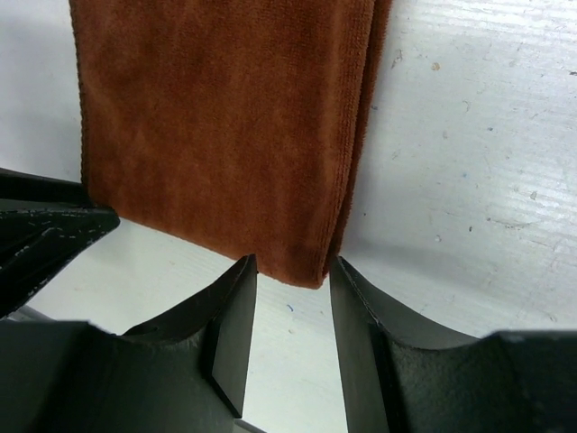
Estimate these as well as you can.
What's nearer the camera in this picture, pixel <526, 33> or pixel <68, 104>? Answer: pixel <526, 33>
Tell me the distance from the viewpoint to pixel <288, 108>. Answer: 0.152 meters
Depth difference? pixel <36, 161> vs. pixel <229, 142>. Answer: 0.080 meters
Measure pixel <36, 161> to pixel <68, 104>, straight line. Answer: 0.063 meters
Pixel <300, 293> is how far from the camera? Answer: 0.204 meters
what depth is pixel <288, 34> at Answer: 0.141 meters
